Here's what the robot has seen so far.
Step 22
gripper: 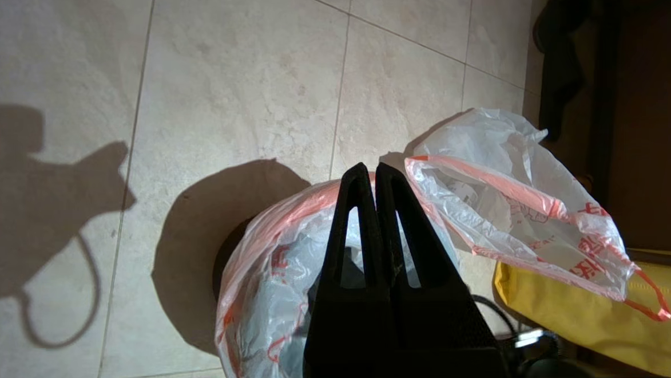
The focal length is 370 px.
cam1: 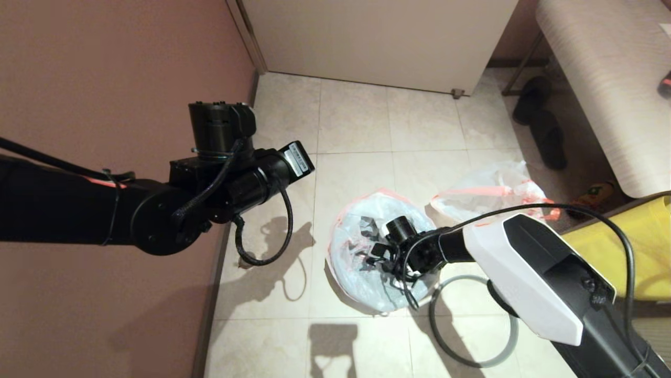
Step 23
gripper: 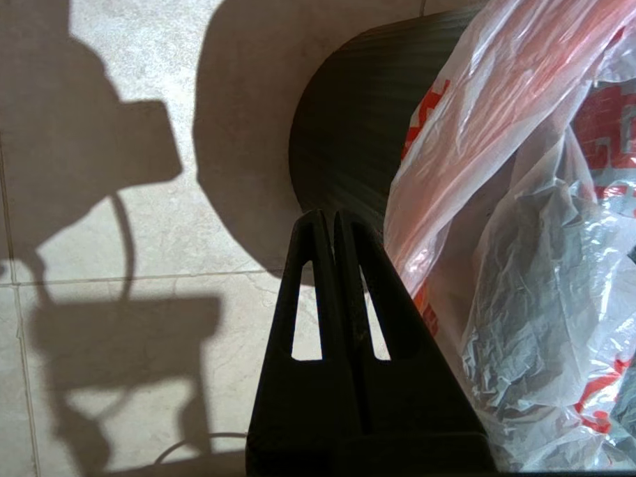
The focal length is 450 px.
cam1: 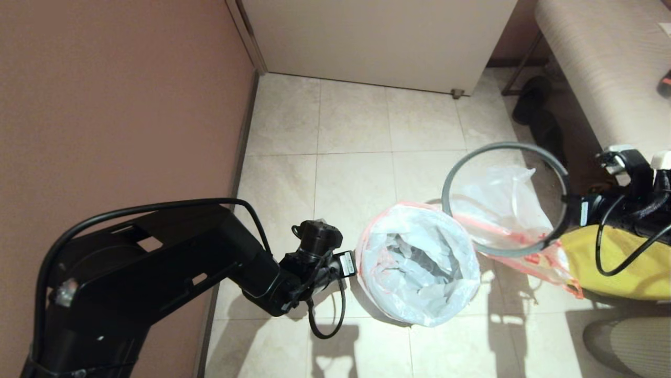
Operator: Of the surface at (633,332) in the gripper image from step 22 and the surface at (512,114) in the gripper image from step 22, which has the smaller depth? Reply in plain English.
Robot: The surface at (633,332) in the gripper image from step 22, it seems.
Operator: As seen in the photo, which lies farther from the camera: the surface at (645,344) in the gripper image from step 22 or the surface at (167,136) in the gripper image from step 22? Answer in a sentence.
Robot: The surface at (645,344) in the gripper image from step 22 is the more distant one.
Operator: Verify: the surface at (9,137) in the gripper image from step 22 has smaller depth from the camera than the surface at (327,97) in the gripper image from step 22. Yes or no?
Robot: Yes
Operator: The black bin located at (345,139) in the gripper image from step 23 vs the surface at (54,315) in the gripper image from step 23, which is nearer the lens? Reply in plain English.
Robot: Closer: the black bin located at (345,139) in the gripper image from step 23
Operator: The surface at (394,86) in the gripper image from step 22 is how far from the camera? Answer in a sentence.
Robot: I'd estimate 71.0 centimetres.
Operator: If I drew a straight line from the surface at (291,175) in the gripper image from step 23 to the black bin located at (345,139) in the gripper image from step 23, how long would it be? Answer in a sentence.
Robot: My estimate is 9.9 centimetres.
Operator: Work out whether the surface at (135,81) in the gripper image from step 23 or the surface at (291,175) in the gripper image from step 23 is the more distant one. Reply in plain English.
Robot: The surface at (291,175) in the gripper image from step 23, by depth.
